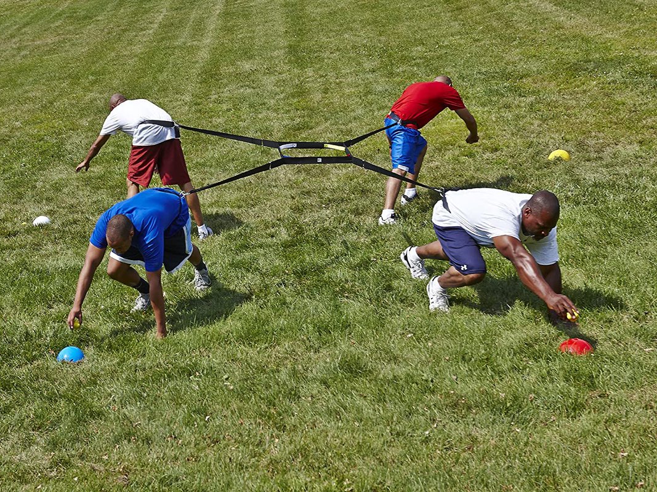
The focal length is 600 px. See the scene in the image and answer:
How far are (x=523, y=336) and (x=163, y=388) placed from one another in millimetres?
2894

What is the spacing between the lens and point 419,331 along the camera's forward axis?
505 cm

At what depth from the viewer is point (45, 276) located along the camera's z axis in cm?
674

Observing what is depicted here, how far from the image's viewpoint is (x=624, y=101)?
10.2m

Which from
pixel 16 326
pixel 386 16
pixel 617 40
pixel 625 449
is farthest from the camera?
pixel 386 16

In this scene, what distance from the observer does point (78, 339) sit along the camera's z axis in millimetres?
5479

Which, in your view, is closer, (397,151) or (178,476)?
(178,476)

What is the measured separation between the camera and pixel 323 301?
5.71 metres

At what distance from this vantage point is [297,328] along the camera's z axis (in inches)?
210

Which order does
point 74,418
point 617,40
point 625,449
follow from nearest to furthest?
1. point 625,449
2. point 74,418
3. point 617,40

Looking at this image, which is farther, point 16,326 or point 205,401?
point 16,326

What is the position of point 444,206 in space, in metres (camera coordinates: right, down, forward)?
(1.03, -0.34, 5.26)

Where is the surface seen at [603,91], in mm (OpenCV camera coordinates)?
(4916, -2761, 10700)

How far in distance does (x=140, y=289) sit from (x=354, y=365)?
2416 millimetres

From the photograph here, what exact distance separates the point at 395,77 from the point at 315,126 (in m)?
3.24

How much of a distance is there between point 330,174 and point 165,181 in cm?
269

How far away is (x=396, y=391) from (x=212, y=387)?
1426 millimetres

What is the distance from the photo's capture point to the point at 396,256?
6.48m

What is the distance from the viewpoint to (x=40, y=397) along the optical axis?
4.71 m

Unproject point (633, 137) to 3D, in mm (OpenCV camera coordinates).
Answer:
(4538, -1618, 8901)

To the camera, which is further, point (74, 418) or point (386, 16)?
point (386, 16)

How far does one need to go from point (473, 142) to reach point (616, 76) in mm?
4480

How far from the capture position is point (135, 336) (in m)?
5.45
